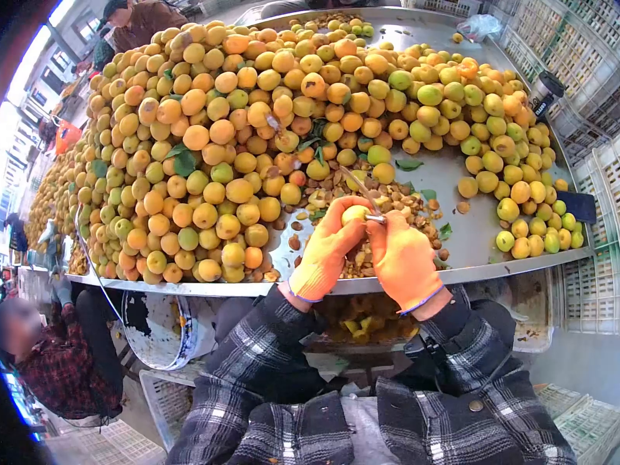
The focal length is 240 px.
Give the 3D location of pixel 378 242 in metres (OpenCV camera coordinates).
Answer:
(0.083, 0.012, 0.282)

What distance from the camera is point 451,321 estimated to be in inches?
9.85

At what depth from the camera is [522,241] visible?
339mm

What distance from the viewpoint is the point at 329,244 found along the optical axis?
28.3 cm

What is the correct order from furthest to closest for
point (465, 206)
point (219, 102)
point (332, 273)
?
point (465, 206) > point (219, 102) > point (332, 273)

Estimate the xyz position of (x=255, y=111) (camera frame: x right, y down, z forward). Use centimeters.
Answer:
(-10.9, -22.6, 39.8)

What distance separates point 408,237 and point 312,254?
118 millimetres

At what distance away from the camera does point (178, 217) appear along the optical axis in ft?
1.31

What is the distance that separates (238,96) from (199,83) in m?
0.09

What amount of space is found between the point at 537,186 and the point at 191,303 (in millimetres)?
906

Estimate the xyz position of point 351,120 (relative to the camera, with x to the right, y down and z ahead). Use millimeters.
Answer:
(79, -230, 443)

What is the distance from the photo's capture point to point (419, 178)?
0.48 m

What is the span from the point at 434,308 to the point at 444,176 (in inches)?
13.54

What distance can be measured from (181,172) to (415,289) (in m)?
0.46

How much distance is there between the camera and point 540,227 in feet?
1.14

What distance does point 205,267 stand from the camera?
0.42 metres

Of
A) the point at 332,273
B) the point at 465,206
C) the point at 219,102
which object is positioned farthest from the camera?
the point at 465,206

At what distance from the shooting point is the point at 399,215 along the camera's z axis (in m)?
0.28

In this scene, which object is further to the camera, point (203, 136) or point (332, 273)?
point (203, 136)

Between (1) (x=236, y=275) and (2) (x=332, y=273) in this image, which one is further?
(1) (x=236, y=275)

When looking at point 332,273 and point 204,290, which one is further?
point 204,290

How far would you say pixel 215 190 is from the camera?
1.369 feet

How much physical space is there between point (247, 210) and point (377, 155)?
0.28 meters
